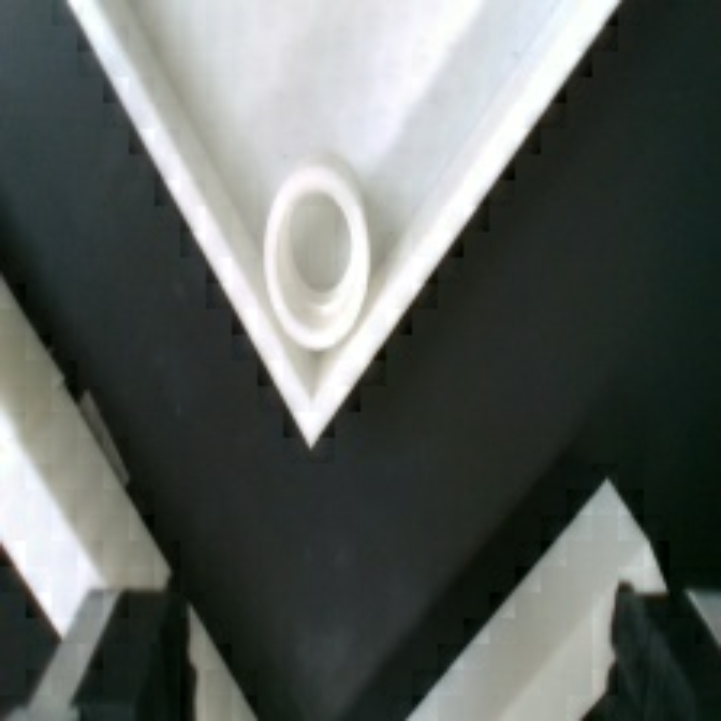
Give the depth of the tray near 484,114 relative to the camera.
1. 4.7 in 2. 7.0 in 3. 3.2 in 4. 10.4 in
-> 2. 7.0 in
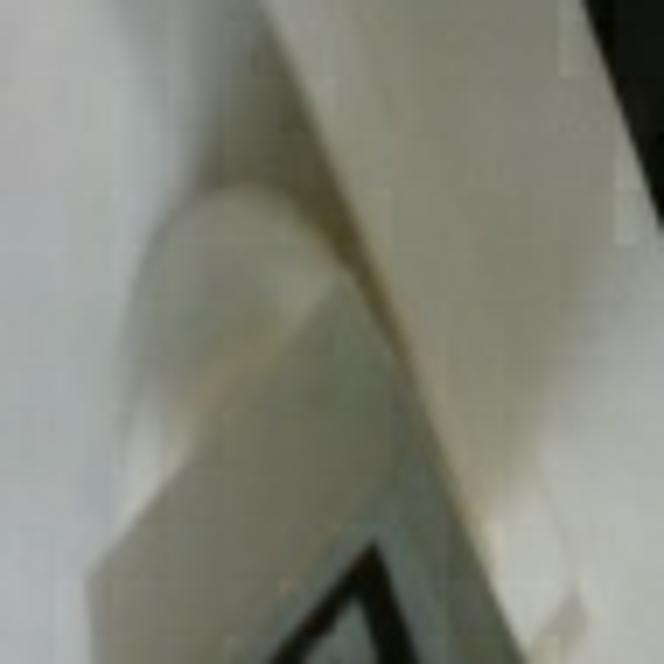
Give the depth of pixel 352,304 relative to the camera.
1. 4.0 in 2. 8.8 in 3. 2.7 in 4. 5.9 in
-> 1. 4.0 in
